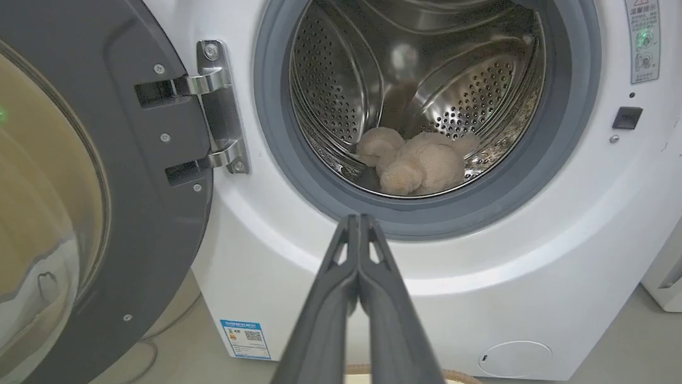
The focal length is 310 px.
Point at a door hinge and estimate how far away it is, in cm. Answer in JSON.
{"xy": [209, 85], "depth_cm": 29.1}
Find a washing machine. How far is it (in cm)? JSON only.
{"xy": [173, 104], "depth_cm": 26.6}
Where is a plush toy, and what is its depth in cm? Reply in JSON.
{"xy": [419, 165], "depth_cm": 54.3}
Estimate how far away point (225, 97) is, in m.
0.317
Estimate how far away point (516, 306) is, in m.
0.423
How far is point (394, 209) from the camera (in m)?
0.453
